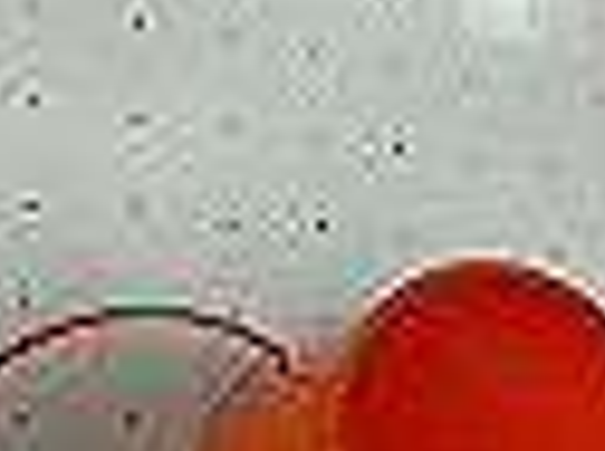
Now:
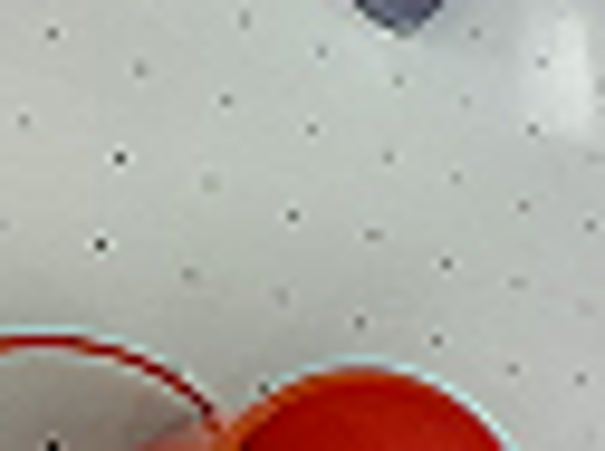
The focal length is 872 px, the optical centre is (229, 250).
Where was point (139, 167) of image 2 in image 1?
[157, 125]
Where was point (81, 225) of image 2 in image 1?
[114, 193]
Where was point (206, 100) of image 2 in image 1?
[207, 44]
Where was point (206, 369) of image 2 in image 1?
[266, 313]
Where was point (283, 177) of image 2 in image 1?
[299, 107]
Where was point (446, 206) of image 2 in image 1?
[462, 106]
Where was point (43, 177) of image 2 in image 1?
[63, 152]
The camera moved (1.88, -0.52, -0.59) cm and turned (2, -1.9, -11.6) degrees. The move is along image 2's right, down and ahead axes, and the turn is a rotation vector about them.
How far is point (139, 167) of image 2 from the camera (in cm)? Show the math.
In image 1: (157, 125)
Lens distortion: small
With the camera's turn undone = (157, 125) rotated by (-2, 1.9, 11.6) degrees = (209, 147)
Disparity in x = 209 - 139 = 70 px
Pixels from centre = 209 - 229 = -20 px
Depth = (focal length * move right - pixels from centre * move ahead) / disparity = (872 * 1.88 - (-20) * (-0.59)) / 70 = (1639.36 - 11.8) / 70 = 1627.56 / 70 = 23.3 cm
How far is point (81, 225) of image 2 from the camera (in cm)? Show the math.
In image 1: (114, 193)
Lens distortion: small
With the camera's turn undone = (114, 193) rotated by (-2, 1.9, 11.6) degrees = (154, 205)
Disparity in x = 154 - 81 = 73 px
Pixels from centre = 154 - 229 = -75 px
Depth = (focal length * move right - pixels from centre * move ahead) / disparity = (872 * 1.88 - (-75) * (-0.59)) / 73 = (1639.36 - 44.25) / 73 = 1595.11 / 73 = 21.9 cm
